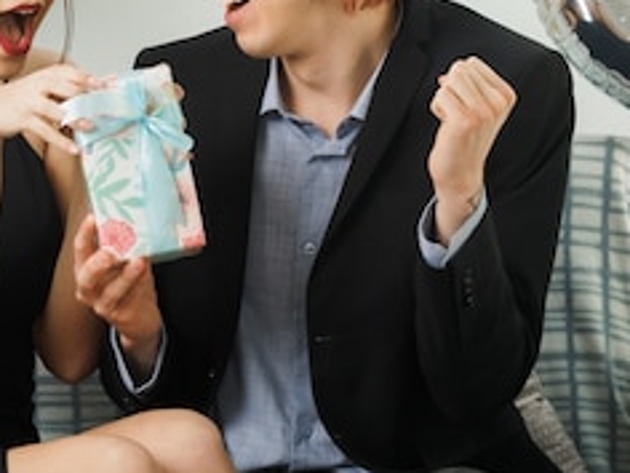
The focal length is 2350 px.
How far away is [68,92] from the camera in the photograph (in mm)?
2060

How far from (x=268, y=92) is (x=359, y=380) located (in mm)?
312

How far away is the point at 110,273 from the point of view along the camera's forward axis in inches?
84.2

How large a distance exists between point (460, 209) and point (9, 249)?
438mm

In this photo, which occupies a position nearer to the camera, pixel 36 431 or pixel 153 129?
pixel 153 129

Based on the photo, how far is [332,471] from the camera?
90.0 inches

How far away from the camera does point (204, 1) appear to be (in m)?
3.21

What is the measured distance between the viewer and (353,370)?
7.36ft

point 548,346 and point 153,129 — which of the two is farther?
point 548,346

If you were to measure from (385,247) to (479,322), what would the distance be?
139 millimetres

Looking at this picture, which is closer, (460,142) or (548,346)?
(460,142)

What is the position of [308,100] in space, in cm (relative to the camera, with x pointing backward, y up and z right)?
(-235, 14, -1)

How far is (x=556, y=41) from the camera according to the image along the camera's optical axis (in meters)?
2.62

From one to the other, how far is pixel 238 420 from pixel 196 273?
0.52 feet

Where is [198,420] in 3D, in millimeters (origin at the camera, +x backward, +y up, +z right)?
(-2081, -162, -103)

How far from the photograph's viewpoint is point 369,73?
7.70 ft

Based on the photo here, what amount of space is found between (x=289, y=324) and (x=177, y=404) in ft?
0.46

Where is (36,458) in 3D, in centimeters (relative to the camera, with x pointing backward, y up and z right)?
(-206, -19, -24)

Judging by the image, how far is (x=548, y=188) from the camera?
2.30 metres

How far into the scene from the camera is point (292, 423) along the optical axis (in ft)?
7.58

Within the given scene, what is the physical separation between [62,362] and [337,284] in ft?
1.01
